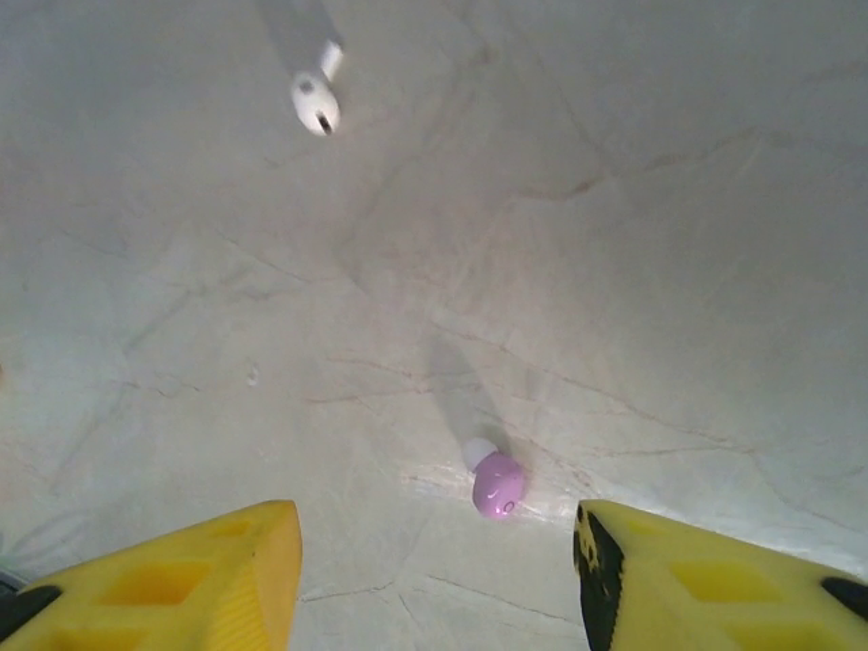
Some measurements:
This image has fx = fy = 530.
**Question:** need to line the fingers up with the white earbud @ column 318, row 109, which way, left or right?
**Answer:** left

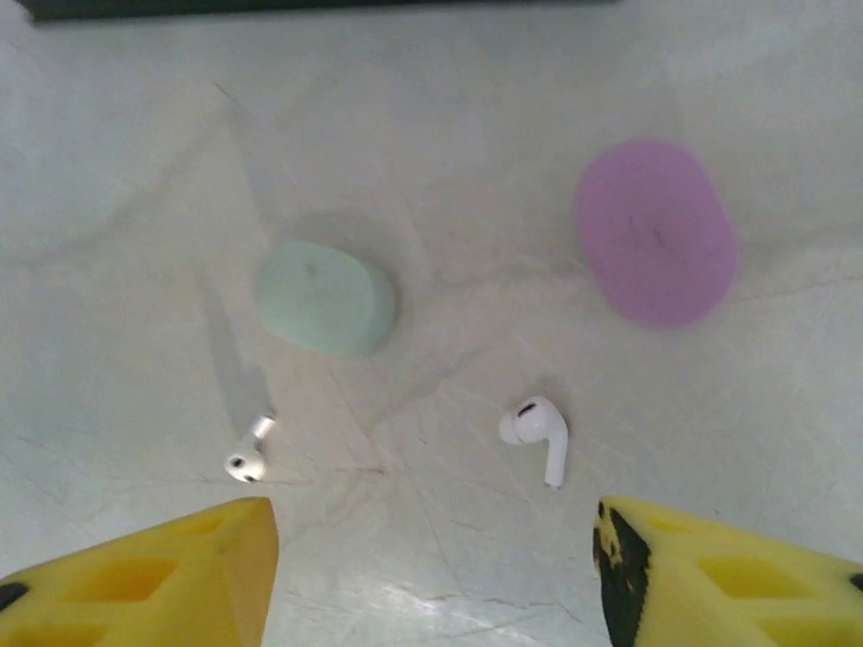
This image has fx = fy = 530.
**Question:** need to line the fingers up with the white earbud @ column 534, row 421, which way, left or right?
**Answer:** right

